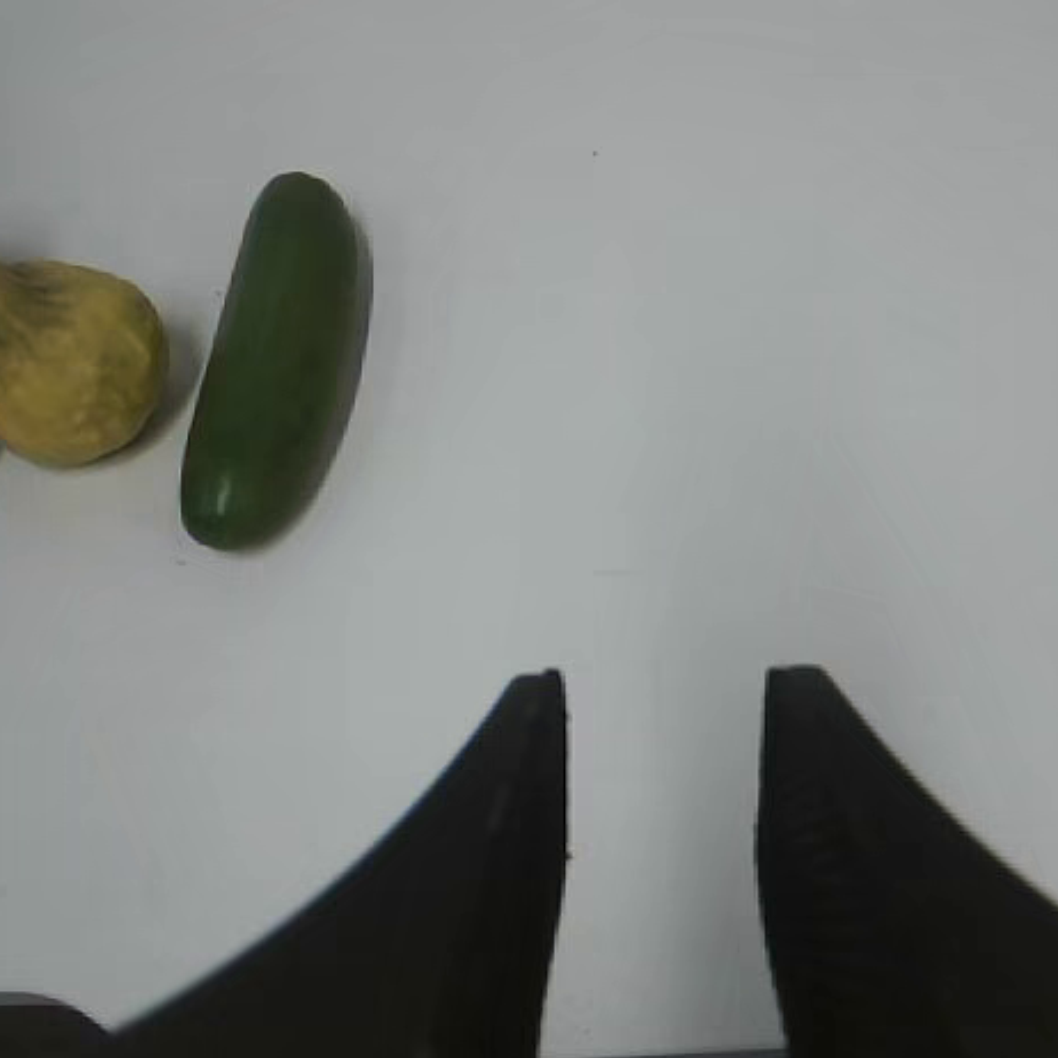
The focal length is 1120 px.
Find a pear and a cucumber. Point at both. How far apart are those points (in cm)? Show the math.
Pear: at (60, 353), depth: about 38.7 cm
Cucumber: at (273, 353), depth: about 40.8 cm
Difference in the image plane: about 6.5 cm
Depth difference = 40.8 - 38.7 = 2.1 cm
Total distance = sqrt(difference in the image plane^2 + depth difference^2) = sqrt(6.5^2 + 2.1^2) = 6.8 cm
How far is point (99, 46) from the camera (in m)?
0.577
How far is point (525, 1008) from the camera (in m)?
0.095
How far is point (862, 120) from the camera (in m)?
0.532
